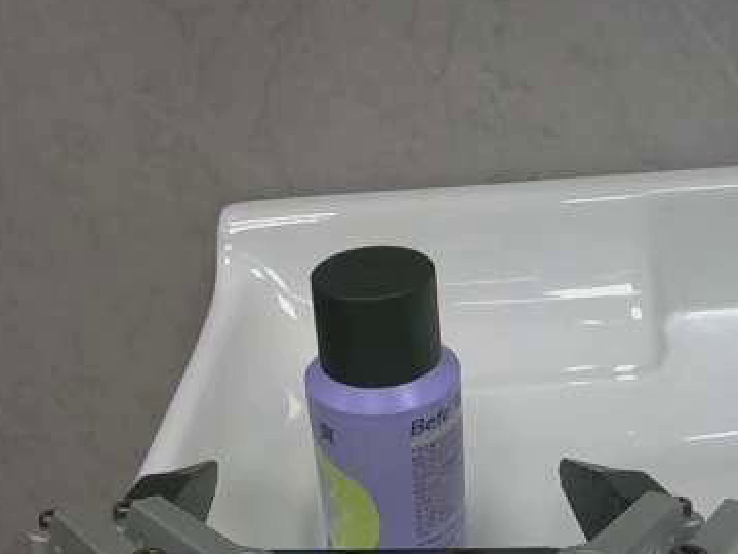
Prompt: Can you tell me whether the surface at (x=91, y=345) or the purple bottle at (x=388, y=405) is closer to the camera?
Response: the purple bottle at (x=388, y=405)

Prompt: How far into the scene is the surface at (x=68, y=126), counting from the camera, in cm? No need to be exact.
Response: 41 cm

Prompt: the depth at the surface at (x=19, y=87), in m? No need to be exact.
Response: 0.41 m

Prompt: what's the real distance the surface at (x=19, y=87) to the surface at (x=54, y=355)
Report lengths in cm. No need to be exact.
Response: 16 cm

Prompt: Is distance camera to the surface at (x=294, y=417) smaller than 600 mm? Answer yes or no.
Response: yes

